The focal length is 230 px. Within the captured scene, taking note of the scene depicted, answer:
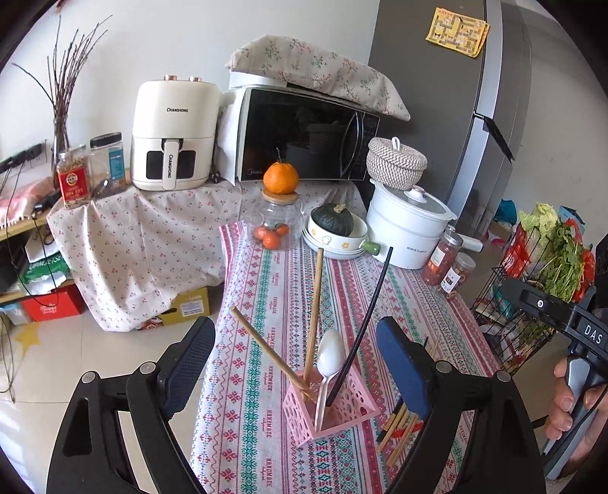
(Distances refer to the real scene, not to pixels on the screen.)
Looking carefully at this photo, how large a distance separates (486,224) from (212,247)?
1.520 meters

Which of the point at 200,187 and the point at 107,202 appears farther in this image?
the point at 200,187

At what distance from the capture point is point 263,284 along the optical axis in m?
0.460

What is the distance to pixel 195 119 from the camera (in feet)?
1.507

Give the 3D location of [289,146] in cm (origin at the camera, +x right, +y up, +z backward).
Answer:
(-2.0, 29.6, -58.0)

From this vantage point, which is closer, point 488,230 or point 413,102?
point 413,102

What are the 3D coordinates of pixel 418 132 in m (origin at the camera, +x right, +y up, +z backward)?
(0.460, 0.474, -0.709)

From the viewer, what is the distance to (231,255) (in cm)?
64.6

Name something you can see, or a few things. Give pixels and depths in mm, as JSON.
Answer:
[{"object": "pink holder", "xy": [328, 404], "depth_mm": 230}]

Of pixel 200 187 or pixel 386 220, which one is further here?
pixel 200 187

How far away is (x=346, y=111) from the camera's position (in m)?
0.586

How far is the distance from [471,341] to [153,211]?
0.849 meters

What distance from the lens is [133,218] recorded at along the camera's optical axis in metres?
0.490

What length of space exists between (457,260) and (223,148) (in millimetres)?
675

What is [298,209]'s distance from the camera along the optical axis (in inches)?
22.21

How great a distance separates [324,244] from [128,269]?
53.9 centimetres

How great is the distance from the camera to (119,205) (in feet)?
1.480

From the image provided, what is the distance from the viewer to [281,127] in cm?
52.9
